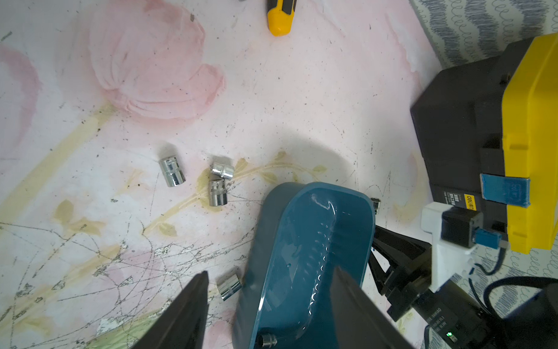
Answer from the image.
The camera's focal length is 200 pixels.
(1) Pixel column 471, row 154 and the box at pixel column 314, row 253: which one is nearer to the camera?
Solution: the box at pixel column 314, row 253
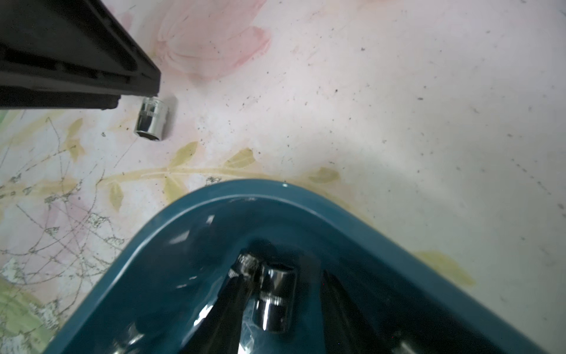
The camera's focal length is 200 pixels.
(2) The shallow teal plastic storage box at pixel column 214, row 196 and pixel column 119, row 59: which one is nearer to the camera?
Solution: the shallow teal plastic storage box at pixel column 214, row 196
